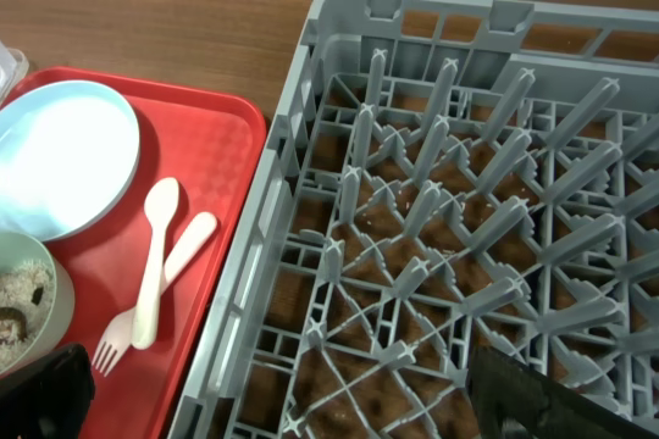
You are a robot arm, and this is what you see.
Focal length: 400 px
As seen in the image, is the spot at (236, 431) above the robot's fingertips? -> No.
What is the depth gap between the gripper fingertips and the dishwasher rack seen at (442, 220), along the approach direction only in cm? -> 23.1 centimeters in the pointing direction.
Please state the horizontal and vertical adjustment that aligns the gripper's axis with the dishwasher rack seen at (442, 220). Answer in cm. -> You'd move 13.6 centimeters right and 6.8 centimeters down.
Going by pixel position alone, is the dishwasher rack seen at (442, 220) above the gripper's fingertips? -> Yes.
